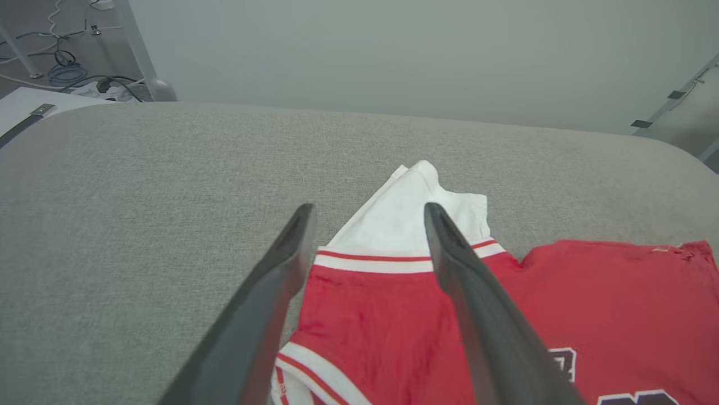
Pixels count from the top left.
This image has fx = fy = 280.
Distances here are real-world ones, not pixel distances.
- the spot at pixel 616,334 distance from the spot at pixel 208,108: 0.477 meters
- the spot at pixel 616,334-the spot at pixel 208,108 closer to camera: The spot at pixel 616,334
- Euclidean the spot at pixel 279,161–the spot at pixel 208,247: 0.109 meters
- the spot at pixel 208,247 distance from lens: 0.214 meters
